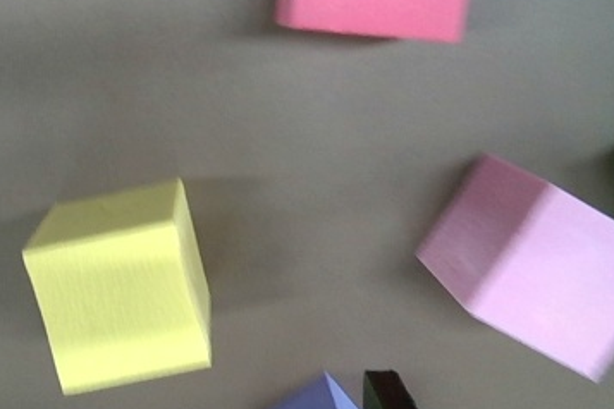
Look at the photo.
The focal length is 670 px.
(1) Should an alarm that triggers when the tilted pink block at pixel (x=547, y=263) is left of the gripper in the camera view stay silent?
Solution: yes
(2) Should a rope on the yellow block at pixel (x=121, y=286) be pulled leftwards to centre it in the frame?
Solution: no
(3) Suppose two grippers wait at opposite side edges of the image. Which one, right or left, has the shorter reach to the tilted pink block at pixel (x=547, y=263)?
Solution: right
